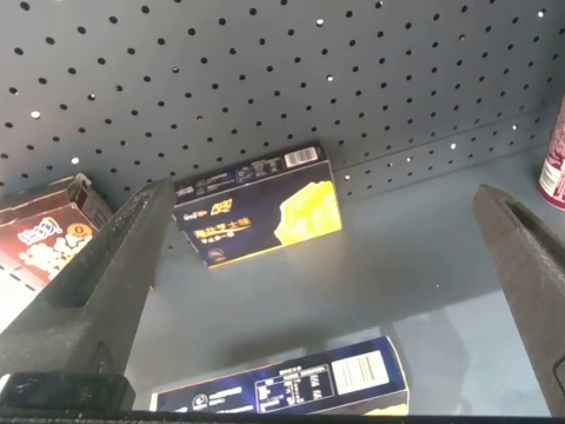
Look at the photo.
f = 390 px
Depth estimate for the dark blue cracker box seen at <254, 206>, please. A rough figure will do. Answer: 16 inches.
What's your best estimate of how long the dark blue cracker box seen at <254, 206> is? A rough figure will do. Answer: 6 inches.
